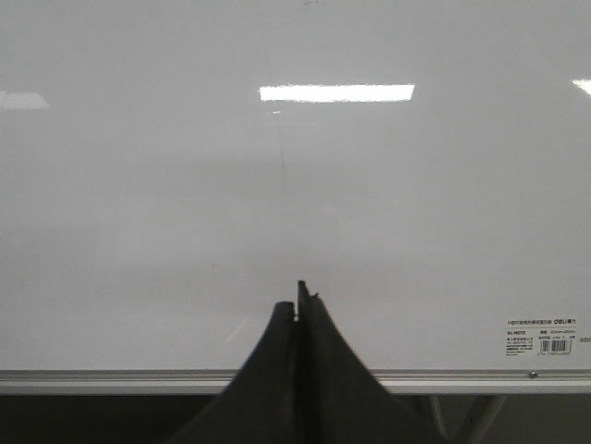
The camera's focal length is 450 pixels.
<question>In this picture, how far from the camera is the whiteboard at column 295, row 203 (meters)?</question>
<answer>About 0.302 m from the camera.</answer>
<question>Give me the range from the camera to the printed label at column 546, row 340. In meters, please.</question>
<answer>Roughly 0.315 m from the viewpoint.</answer>
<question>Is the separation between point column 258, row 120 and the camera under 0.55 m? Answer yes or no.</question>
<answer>yes</answer>
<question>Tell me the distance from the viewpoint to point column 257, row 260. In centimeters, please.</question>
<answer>Looks like 31.0 cm.</answer>
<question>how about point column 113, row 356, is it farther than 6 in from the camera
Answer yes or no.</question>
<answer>yes</answer>
